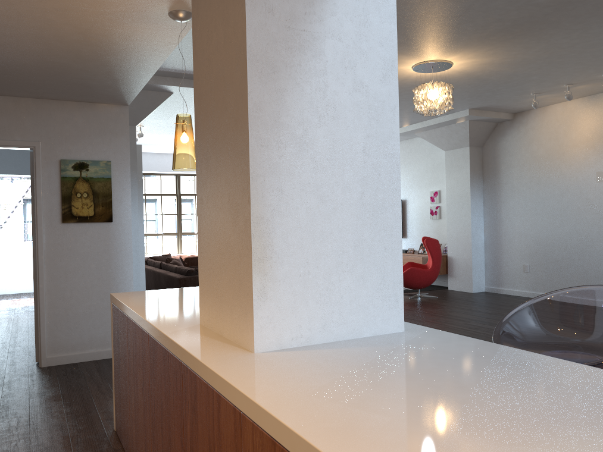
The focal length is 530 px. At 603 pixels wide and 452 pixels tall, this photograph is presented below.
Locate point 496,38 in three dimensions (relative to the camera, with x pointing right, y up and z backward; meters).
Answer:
(1.86, 1.79, -5.02)

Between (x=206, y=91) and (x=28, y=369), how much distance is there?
3.97 m

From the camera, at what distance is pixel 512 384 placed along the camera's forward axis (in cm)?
130

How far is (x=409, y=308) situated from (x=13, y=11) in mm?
6163

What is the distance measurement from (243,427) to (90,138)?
4.48 metres

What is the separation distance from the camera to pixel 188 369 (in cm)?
173

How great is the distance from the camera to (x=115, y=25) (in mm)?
3194

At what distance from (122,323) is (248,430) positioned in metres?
1.88

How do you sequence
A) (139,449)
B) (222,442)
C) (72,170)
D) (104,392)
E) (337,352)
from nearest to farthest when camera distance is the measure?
(222,442)
(337,352)
(139,449)
(104,392)
(72,170)

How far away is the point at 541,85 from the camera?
6839 millimetres

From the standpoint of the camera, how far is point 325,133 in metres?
1.81

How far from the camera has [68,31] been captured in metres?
3.27

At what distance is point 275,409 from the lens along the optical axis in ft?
3.82

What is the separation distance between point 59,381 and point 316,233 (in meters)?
3.59

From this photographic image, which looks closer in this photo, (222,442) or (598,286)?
(222,442)

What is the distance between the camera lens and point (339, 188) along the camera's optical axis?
1834 mm

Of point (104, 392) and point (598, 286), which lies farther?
point (104, 392)

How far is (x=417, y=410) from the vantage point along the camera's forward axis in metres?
1.14

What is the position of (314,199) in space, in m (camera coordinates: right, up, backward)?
(0.04, 0.09, -1.79)

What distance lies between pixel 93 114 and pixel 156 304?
3.05 meters

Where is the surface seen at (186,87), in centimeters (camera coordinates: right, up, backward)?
(-135, 162, -616)

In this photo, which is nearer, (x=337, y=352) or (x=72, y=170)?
(x=337, y=352)

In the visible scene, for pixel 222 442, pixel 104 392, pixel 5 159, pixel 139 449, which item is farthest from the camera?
pixel 5 159
